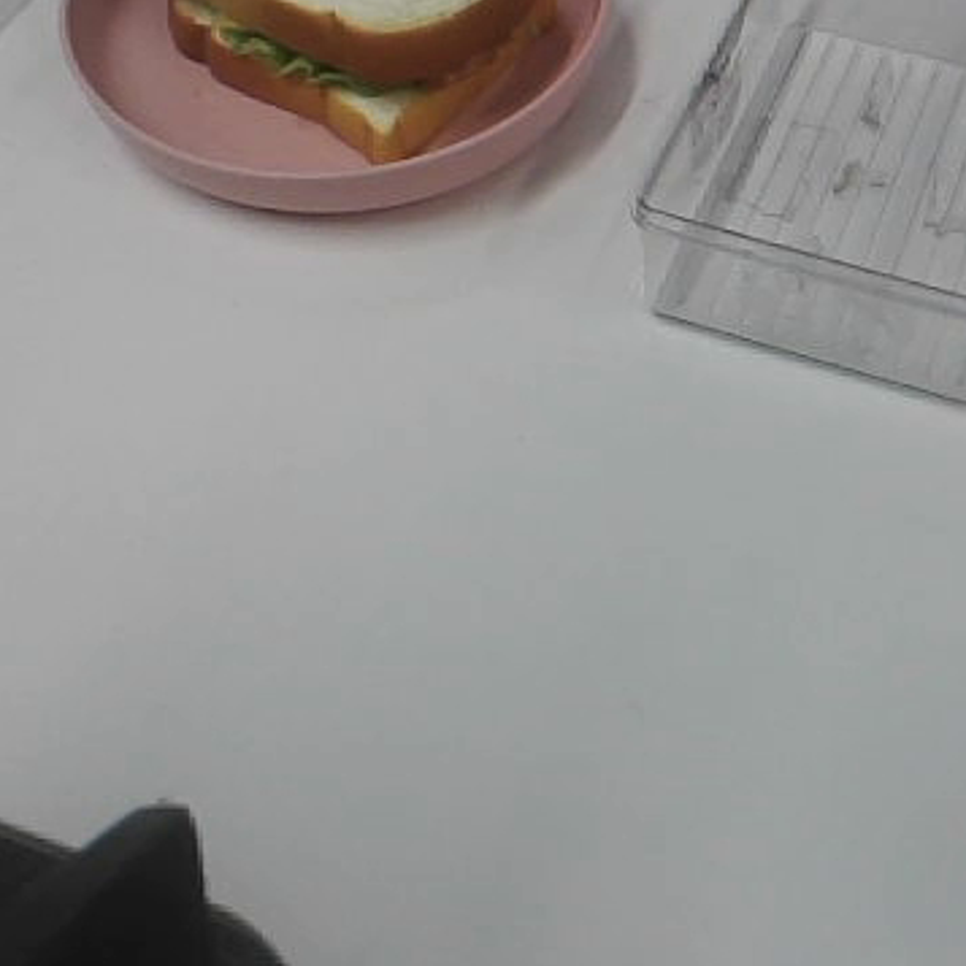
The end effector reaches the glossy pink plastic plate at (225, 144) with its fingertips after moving 0.128 m left, 0.027 m up and 0.415 m forward.
